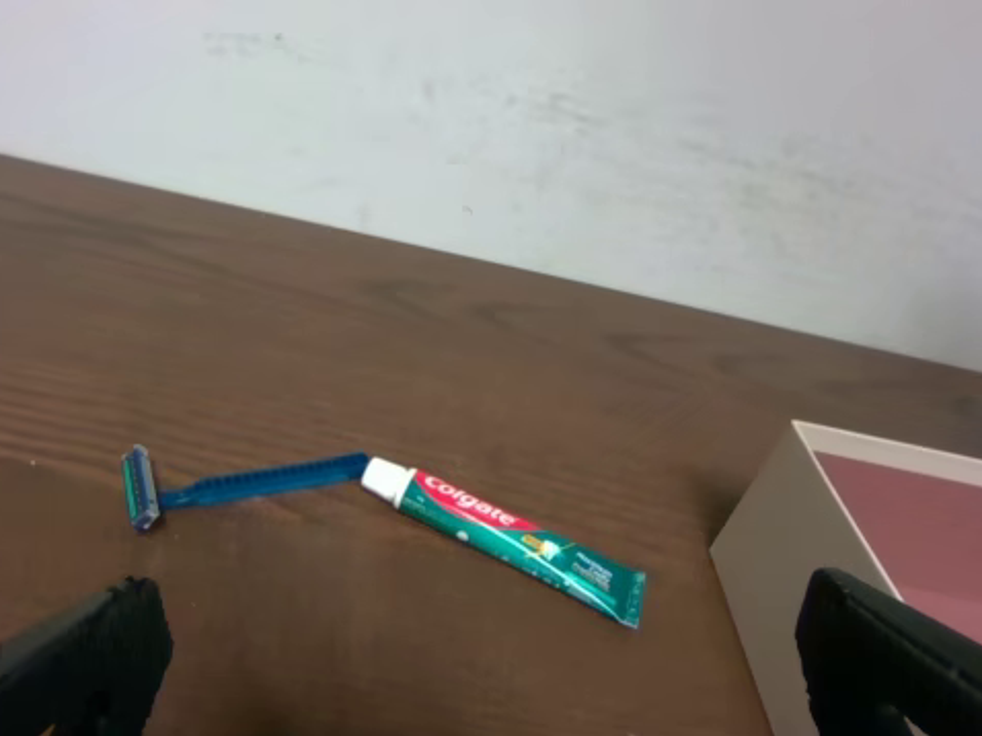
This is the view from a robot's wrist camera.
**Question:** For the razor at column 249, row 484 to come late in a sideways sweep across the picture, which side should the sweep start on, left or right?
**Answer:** right

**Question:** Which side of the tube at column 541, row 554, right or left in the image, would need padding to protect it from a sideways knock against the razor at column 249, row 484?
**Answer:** left

